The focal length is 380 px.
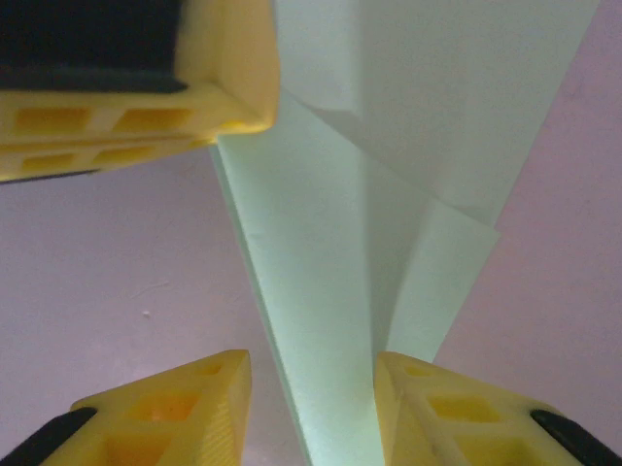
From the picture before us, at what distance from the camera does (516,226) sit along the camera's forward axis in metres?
0.108

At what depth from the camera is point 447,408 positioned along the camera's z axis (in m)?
0.072

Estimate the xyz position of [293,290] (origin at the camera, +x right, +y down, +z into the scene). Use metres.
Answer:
(-0.004, 0.017, 0.113)

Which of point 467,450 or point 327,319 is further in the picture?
point 327,319

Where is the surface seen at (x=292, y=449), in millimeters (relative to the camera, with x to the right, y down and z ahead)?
(-5, 62, 109)

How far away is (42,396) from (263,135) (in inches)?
4.19

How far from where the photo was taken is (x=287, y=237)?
115 mm

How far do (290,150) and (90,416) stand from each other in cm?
8.3

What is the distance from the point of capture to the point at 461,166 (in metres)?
0.111

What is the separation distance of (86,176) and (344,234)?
85 millimetres

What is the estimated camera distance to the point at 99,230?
0.393 feet

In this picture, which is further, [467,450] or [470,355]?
[470,355]

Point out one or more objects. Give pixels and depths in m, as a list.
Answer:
- folded paper (321, 291): 0.113 m

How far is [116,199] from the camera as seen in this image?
0.120 m

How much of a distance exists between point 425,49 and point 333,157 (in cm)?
4.3

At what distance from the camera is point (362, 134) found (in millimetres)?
114

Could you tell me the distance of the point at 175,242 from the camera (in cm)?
11.7
